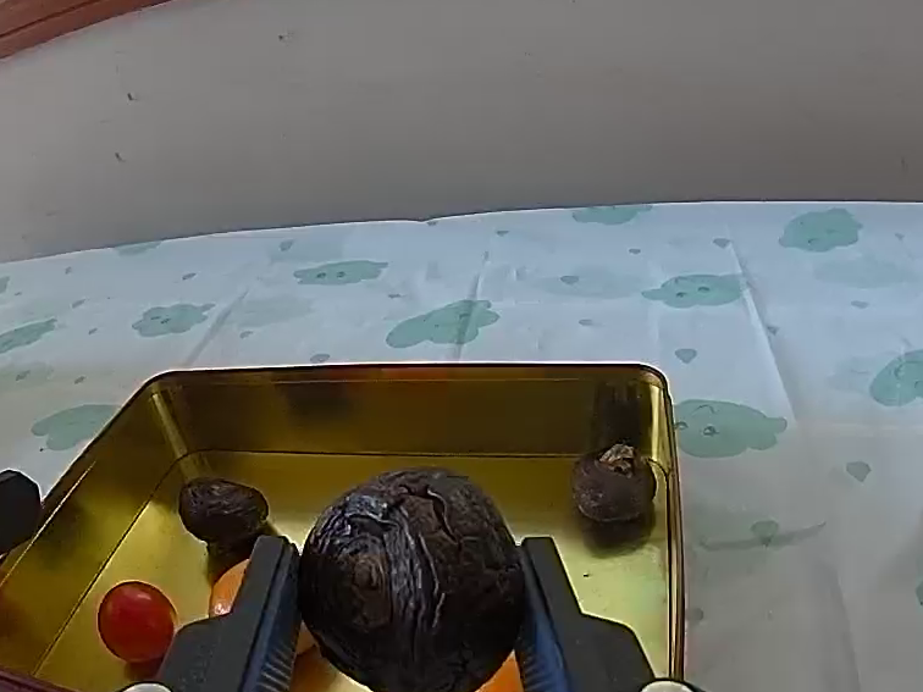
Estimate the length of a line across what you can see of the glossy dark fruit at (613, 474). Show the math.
Physical span ≈ 3.1 cm
Edge pixels: (613, 444), (613, 524)
Span in pixels = 524 - 444 = 80 px
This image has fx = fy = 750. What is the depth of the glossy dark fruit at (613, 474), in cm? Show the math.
Distance from the camera = focal length × physical span / span in pixels = 750 × 3.1 / 80 = 29.1 cm
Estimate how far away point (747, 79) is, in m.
0.569
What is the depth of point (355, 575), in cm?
10.7
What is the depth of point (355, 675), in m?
0.110
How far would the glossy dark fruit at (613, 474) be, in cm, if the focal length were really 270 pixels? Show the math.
Distance from the camera = focal length × physical span / span in pixels = 270 × 3.1 / 80 = 10.5 cm
